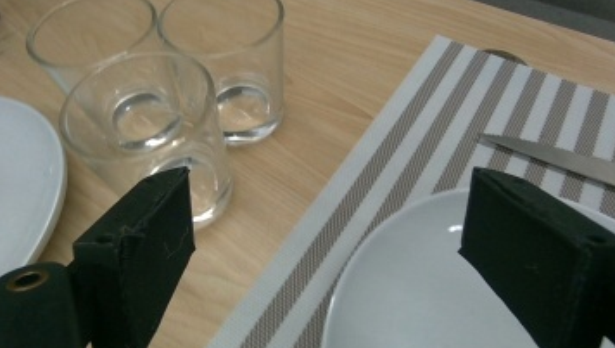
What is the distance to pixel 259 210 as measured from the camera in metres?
0.237

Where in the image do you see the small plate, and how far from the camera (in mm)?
(415, 303), 200 mm

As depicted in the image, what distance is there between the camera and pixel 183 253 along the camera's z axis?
90mm

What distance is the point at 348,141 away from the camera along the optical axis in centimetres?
26.8

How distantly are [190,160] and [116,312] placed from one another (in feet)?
0.388

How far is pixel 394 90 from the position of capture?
295mm

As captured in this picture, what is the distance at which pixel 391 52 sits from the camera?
1.050 feet

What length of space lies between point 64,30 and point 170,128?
0.086 meters

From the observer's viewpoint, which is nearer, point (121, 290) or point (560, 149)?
point (121, 290)

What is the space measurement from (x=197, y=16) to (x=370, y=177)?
0.153 meters

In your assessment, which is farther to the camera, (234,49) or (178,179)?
(234,49)

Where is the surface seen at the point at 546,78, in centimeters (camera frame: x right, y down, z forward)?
(19.0, -7.6, 30.0)

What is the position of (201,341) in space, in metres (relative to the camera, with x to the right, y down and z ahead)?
(-0.055, 0.087, 0.195)

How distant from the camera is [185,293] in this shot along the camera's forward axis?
0.209 m

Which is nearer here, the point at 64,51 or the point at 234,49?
the point at 64,51

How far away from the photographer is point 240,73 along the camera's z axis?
0.208 metres

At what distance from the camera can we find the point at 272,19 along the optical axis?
0.758 feet

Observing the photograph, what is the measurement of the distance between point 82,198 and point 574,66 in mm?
386
